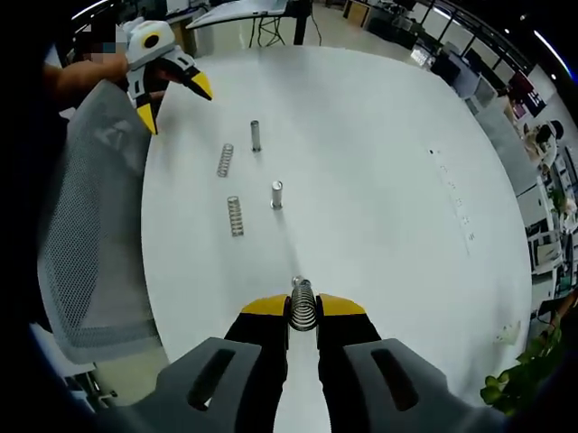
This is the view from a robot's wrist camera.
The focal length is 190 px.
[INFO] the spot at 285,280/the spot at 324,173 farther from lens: The spot at 324,173.
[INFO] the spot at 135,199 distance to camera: 25.7 cm.
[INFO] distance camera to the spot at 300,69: 38.9 cm.
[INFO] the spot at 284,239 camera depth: 24.4 cm.
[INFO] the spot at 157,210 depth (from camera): 23.4 cm.
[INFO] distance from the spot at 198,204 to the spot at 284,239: 13.1 cm.
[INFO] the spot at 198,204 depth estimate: 24.5 cm.
